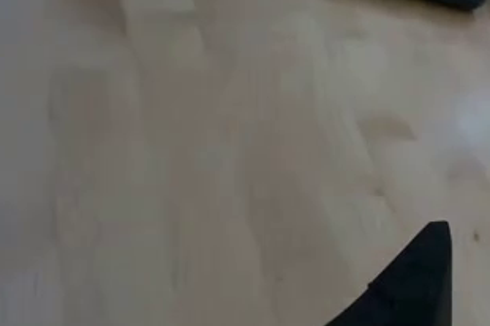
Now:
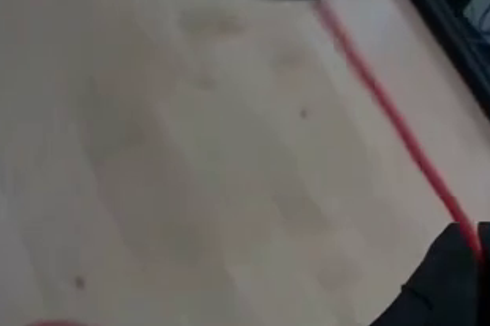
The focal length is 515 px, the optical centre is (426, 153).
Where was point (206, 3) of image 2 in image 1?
[381, 108]
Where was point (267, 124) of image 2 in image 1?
hidden
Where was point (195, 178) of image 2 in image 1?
hidden
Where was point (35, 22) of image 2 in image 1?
[226, 113]
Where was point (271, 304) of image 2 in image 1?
out of view
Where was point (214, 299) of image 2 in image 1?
out of view
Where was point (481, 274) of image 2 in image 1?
on the gripper
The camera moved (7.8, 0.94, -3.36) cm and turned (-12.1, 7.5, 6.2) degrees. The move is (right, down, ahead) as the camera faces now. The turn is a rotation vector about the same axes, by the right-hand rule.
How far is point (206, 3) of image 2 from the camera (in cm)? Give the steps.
In image 1: (381, 108)
Lens distortion: small
Without the rotation = (381, 108) rotated by (12.1, -7.5, -6.2) degrees = (297, 2)
Parallax in x = 297 - 206 = 91 px
Pixels from centre = 297 - 426 = -129 px
Depth = (focal length * move right - pixels from centre * move ahead) / parallax = (515 * 7.8 - (-129) * (-3.36)) / 91 = (4017 - 433.44) / 91 = 3583.56 / 91 = 39.4 cm
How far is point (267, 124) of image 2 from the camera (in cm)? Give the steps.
In image 1: hidden, so can't triangulate
Estimated depth ≈ 36.2 cm
